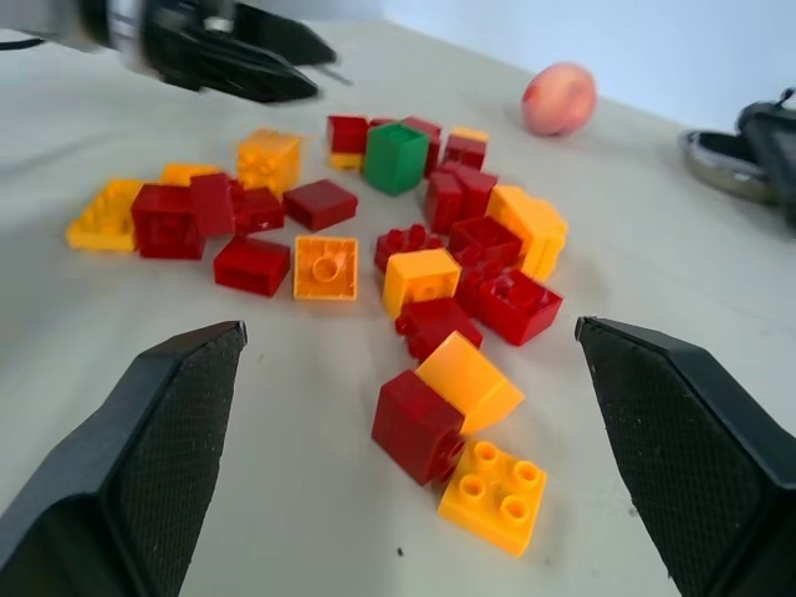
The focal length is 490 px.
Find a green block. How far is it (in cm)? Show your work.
Location: (396, 152)
Edge pixels: (389, 193), (401, 123)
Size in pixels = sqrt((401 - 389)^2 + (193 - 123)^2) = 71 px
Actual size ≈ 5.4 cm
Distance from the camera = focal length * actual size / size in pixels = 490 * 5.4 / 71 = 37.3 cm
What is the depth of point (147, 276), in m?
0.263
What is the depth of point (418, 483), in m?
0.190
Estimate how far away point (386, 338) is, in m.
0.251
